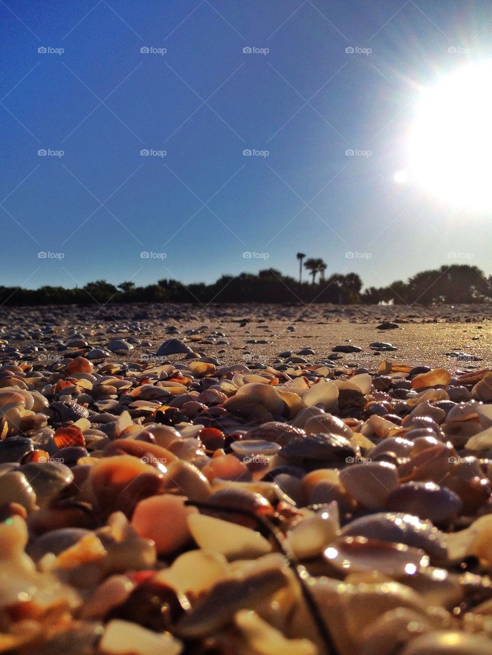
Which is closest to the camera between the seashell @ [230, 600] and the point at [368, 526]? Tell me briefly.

Pretty sure it's the seashell @ [230, 600].

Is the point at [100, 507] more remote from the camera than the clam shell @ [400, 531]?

yes

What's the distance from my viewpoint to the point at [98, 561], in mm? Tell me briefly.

Roughly 176 millimeters.

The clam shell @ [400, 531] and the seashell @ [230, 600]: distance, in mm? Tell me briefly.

About 55 millimeters.

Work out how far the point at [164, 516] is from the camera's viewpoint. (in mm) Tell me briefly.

190 millimeters from the camera.

